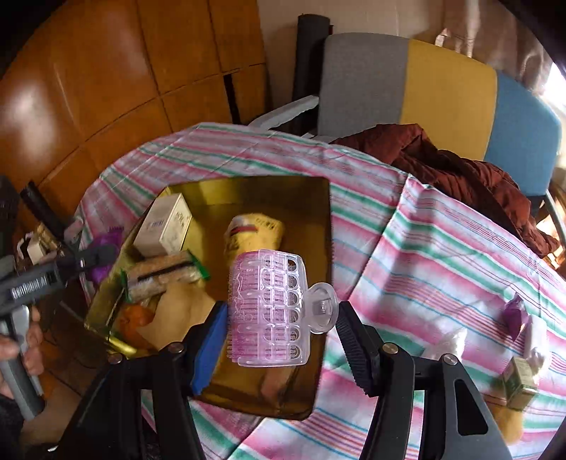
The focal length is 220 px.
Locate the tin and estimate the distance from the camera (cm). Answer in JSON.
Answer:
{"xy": [300, 212], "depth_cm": 31.3}

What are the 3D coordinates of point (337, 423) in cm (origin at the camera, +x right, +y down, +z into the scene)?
(5.0, 15.9, 14.5)

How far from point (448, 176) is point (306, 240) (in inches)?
14.75

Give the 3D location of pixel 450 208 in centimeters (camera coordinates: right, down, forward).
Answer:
(29.6, -7.0, 29.5)

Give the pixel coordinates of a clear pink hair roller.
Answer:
(269, 311)

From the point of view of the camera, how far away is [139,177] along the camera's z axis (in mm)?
491

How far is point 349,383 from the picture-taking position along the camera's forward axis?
0.171 m

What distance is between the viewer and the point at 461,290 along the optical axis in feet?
0.679

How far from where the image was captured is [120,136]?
0.608m

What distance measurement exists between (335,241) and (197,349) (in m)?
0.229

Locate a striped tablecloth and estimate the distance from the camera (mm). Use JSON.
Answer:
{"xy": [424, 265], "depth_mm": 235}

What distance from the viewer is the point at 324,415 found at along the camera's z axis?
154 millimetres

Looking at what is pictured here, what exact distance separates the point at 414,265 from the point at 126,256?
15.44 inches

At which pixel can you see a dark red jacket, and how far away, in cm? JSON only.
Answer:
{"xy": [460, 170], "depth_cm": 35.6}

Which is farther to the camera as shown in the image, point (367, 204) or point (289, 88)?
point (289, 88)

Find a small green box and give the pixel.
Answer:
(521, 386)

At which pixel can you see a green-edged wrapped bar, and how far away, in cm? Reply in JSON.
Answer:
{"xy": [166, 272], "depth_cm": 23.7}

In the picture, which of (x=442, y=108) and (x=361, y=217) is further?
(x=442, y=108)

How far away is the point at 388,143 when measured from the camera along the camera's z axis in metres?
0.437

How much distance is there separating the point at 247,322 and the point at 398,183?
1.173 feet

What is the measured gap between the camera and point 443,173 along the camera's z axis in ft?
1.199

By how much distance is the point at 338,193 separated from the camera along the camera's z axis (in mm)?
333

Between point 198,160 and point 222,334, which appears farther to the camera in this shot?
point 198,160
